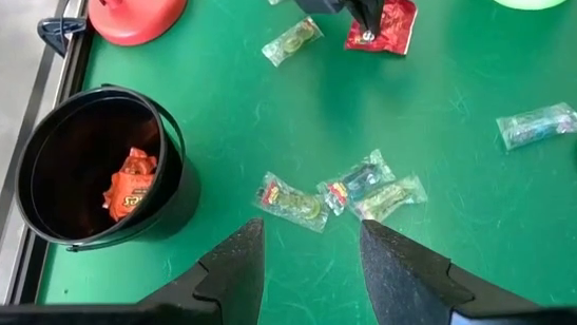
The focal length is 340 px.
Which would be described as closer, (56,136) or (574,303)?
(574,303)

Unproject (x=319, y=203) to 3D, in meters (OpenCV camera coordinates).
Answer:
(0.032, 0.043, 0.359)

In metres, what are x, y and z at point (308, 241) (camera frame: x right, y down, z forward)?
(0.020, 0.081, 0.348)

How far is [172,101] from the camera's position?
442 millimetres

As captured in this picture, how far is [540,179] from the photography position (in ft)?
1.09

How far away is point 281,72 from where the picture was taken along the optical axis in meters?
0.43

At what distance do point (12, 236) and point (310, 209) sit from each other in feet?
5.27

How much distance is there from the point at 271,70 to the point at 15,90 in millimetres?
1890

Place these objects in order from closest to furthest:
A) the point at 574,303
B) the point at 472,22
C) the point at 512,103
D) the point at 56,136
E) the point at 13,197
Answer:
1. the point at 574,303
2. the point at 56,136
3. the point at 512,103
4. the point at 472,22
5. the point at 13,197

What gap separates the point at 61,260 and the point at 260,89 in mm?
311

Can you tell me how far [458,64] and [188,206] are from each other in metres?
0.34

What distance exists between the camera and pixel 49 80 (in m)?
1.69

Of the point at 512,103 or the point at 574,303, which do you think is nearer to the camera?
the point at 574,303

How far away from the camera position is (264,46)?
445 millimetres

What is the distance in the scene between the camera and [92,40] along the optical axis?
1.663 feet

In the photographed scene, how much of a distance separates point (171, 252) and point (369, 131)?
25.6cm

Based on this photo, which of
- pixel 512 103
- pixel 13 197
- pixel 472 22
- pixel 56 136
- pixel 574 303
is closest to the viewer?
pixel 574 303

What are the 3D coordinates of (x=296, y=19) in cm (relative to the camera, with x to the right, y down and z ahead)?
(1.0, -18.7, 45.2)

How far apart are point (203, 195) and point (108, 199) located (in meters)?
0.10

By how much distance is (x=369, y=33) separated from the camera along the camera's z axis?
40.7 cm

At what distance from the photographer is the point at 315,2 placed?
0.33 metres

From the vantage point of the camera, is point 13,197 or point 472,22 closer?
point 472,22

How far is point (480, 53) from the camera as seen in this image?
39.0 cm
